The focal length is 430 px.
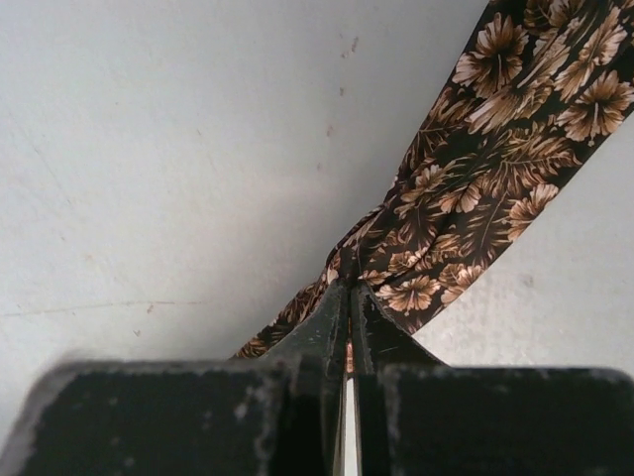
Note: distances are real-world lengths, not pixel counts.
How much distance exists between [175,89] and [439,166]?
10.4 centimetres

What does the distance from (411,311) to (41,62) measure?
0.174 metres

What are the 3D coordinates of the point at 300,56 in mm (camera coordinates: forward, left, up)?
(153, 6, 65)

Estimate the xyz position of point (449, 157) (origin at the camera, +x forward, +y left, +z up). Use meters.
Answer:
(0.152, -0.048, 0.030)

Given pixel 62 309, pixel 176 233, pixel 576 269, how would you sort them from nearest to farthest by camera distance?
pixel 576 269 → pixel 176 233 → pixel 62 309

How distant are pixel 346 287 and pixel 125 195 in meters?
0.113

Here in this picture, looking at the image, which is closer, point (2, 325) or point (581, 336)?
point (581, 336)

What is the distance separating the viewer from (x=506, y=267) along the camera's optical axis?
17.6 centimetres

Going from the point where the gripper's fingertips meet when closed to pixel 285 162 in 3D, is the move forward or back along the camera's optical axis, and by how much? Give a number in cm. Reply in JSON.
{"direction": "forward", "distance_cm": 2.3}

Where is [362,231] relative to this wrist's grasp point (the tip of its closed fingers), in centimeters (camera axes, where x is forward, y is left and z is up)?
(2.1, -0.7, 2.1)

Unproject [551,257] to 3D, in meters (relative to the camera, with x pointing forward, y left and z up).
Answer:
(0.170, -0.098, -0.008)

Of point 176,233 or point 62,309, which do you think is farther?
point 62,309

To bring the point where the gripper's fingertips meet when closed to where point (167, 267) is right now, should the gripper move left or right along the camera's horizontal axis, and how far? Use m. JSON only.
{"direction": "left", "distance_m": 0.081}

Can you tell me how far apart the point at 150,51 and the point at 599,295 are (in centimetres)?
20.7

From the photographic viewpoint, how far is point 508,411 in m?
0.031

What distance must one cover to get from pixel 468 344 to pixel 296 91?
0.448ft

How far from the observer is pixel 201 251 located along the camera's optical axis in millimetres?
198

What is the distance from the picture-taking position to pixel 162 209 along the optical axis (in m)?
0.192

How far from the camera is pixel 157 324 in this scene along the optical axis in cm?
22.3

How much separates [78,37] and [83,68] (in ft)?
0.036

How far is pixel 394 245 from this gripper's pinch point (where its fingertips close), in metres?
0.029

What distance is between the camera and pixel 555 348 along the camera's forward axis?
19.0cm

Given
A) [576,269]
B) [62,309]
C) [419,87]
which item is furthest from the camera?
[62,309]

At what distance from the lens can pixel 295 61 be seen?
154mm

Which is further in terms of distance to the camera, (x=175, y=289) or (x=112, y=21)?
(x=175, y=289)

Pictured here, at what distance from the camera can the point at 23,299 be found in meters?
0.230

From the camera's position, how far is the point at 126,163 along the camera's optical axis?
185mm
